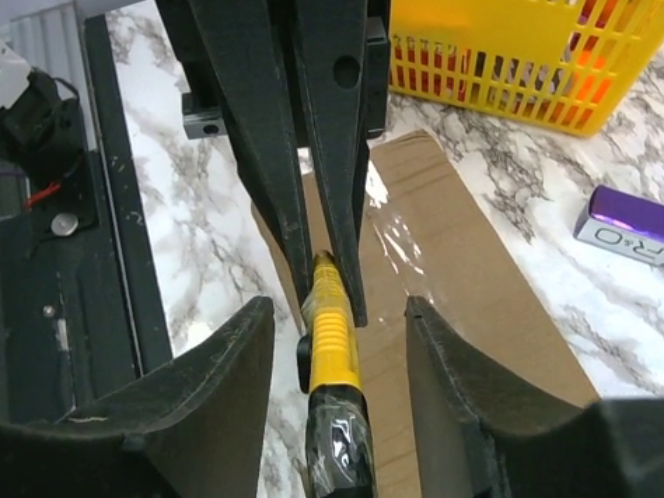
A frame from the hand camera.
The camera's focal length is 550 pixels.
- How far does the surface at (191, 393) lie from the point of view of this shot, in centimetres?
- 8.7cm.
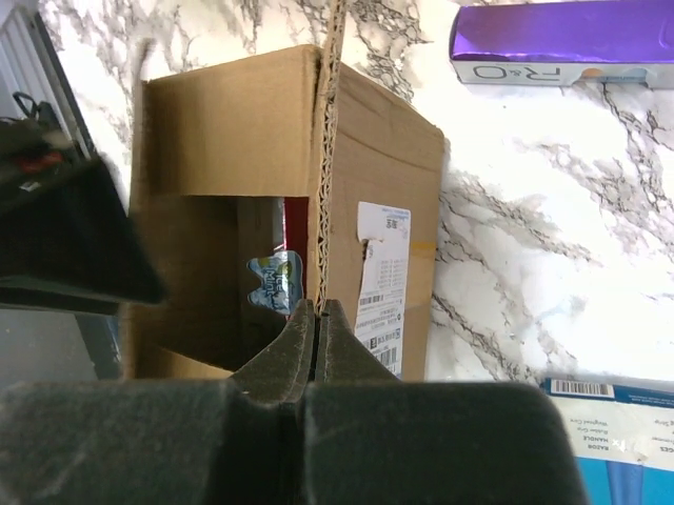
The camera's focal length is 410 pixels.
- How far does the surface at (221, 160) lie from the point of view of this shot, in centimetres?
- 23.0cm.
